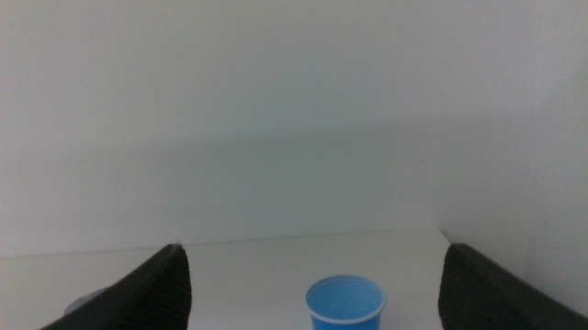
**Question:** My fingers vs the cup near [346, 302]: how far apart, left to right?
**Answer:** 44 mm right

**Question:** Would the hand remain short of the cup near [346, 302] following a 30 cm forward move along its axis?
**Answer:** nope

